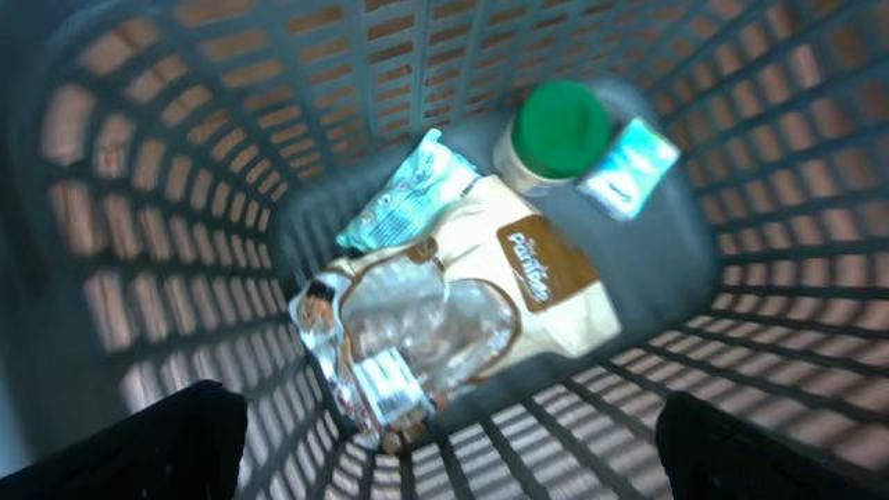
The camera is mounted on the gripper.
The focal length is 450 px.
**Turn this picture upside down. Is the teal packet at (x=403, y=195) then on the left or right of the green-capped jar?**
right

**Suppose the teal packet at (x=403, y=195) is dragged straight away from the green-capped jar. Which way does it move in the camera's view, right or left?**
left

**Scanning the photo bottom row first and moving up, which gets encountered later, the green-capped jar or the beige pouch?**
the green-capped jar

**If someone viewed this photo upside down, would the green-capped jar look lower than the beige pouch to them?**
yes

